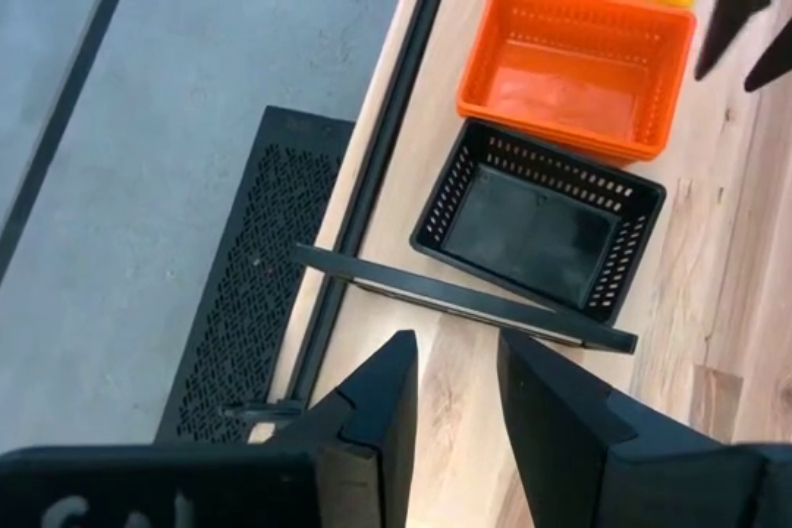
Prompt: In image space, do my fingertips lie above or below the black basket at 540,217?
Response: In the photo, the fingertips are below the black basket at 540,217.

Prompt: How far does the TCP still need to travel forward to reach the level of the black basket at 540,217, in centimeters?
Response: Around 29.8 cm forward.

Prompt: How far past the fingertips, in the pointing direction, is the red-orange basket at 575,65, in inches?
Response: 14.0 in.

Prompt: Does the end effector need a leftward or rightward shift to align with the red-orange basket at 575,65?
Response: From what I can see, right.

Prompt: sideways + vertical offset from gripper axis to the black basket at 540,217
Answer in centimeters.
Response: Move 9.7 cm to the right and 4.2 cm down.

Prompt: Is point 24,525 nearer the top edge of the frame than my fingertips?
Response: No.

